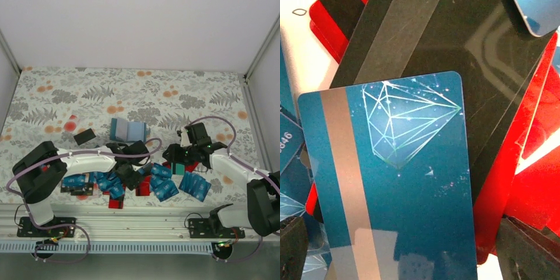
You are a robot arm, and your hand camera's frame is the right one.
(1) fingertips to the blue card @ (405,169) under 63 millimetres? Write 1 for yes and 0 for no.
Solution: 1
